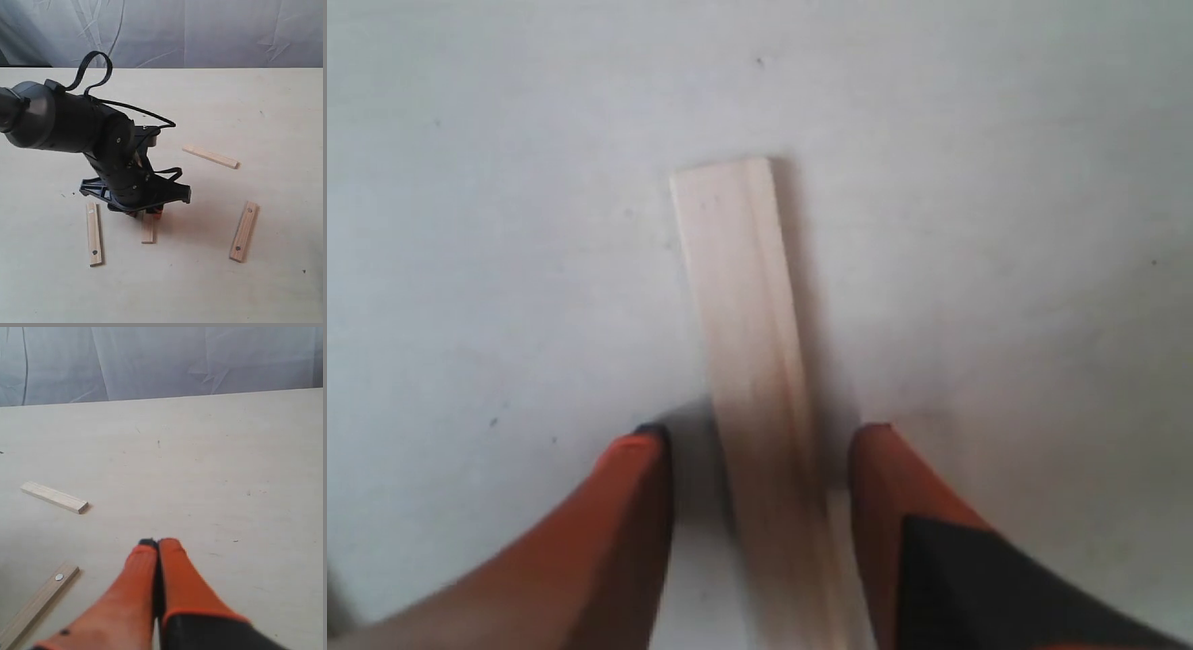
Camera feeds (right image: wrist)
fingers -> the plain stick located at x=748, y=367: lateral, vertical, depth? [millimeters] left: 3 / up: 19 / forward: 3
